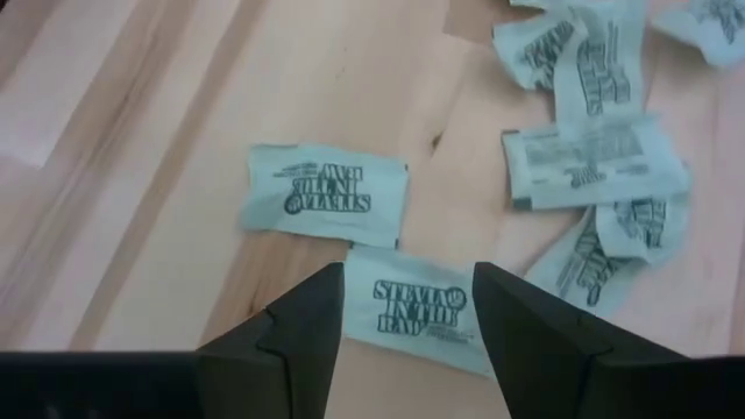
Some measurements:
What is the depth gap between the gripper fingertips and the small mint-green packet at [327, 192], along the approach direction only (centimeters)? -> 3.9
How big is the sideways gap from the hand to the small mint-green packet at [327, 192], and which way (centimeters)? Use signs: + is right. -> -2.8
